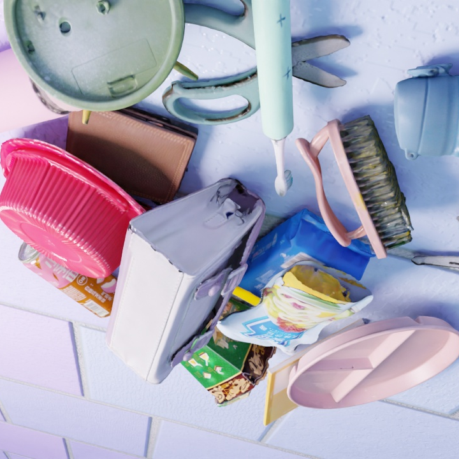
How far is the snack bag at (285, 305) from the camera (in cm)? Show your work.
Edge pixels: (217, 327), (372, 295)
True size across the view ≈ 17.5 cm
Apparent size = √((372 - 217)² + (327 - 295)²) = 158 px
Focal length ≈ 580 px
Distance from the camera = focal length · true size / apparent size = 580 · 17.5 / 158 = 64.2 cm
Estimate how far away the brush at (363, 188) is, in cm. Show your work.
Edge pixels: (334, 119), (383, 258)
True size across the view ≈ 13.1 cm
Apparent size = √((383 - 334)² + (258 - 119)²) = 147 px
Distance from the camera = focal length · true size / apparent size = 580 · 13.1 / 147 = 51.7 cm
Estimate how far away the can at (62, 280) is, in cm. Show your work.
Edge pixels: (18, 257), (114, 292)
True size across the view ≈ 13.5 cm
Apparent size = √((114 - 18)² + (292 - 257)²) = 102 px
Distance from the camera = focal length · true size / apparent size = 580 · 13.5 / 102 = 76.8 cm
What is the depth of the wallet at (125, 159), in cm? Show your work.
Edge pixels: (67, 128), (187, 168)
True size across the view ≈ 12.3 cm
Apparent size = √((187 - 67)² + (168 - 128)²) = 126 px
Distance from the camera = focal length · true size / apparent size = 580 · 12.3 / 126 = 56.6 cm
